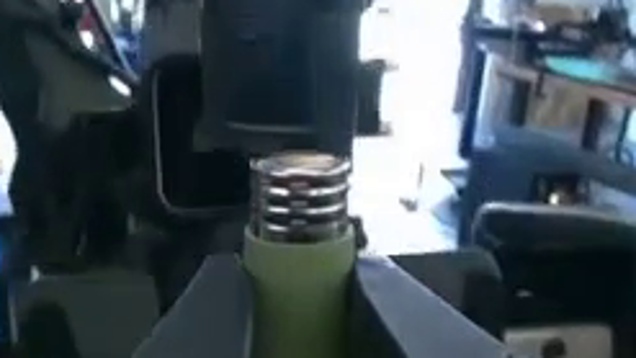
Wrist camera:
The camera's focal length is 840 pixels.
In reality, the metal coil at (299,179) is 11 mm wide.
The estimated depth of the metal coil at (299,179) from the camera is 98 mm.
